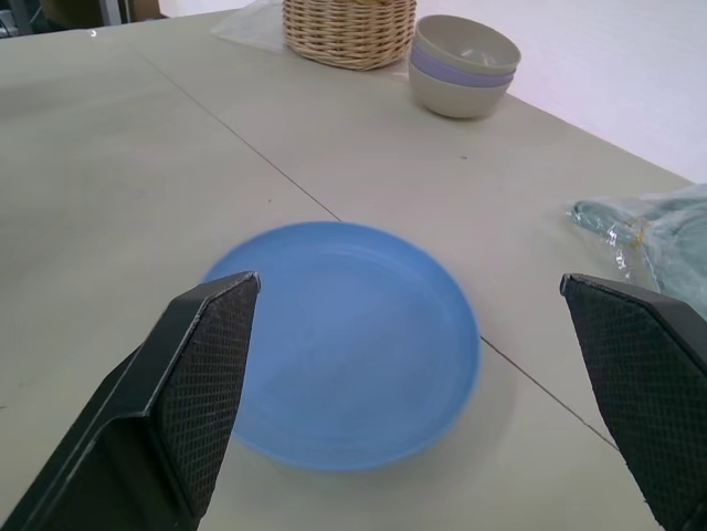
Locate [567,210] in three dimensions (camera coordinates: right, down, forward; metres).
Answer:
(0.242, -0.060, 0.480)

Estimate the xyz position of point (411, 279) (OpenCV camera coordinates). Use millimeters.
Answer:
(51, 11, 349)

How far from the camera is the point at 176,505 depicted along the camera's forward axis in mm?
64

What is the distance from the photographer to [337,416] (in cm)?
26.7

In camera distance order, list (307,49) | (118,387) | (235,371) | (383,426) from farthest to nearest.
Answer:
(307,49)
(383,426)
(235,371)
(118,387)

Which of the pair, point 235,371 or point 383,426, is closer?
point 235,371

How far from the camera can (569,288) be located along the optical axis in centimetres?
10.0

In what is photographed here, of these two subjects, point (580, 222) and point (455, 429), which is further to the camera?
point (580, 222)

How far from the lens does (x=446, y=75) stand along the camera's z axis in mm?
534

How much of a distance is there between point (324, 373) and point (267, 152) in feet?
0.93

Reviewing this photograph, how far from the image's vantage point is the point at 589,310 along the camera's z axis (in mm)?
91

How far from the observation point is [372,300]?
34.5 centimetres

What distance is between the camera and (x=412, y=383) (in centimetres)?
29.0

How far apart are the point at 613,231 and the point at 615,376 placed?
381 mm

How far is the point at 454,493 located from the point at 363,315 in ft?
0.45

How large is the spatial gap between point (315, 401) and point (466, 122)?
1.535ft

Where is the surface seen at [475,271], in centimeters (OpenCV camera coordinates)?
(11.4, 0.6, 39.2)

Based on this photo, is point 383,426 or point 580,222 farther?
point 580,222

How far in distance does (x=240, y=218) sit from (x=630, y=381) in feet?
1.20

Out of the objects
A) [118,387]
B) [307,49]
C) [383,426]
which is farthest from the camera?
[307,49]

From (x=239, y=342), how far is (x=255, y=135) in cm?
45.7

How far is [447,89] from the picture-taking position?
1.780 ft

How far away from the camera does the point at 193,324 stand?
0.07m
